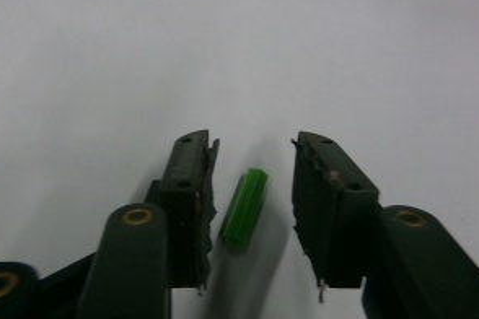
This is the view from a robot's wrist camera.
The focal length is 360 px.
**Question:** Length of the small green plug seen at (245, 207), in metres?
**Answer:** 0.028 metres

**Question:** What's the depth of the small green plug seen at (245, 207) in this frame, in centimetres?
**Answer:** 10.9 centimetres

